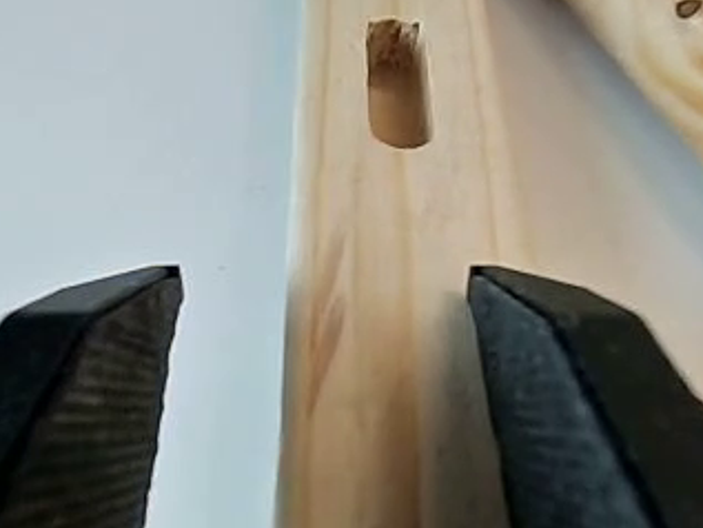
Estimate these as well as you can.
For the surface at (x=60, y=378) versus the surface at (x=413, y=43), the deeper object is the surface at (x=413, y=43).
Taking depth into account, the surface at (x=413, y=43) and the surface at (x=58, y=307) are 0.088 metres apart.
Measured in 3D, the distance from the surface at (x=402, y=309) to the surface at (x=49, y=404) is 0.051 metres.
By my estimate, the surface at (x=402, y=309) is 0.097 metres from the camera.
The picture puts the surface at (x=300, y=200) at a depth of 0.109 metres.
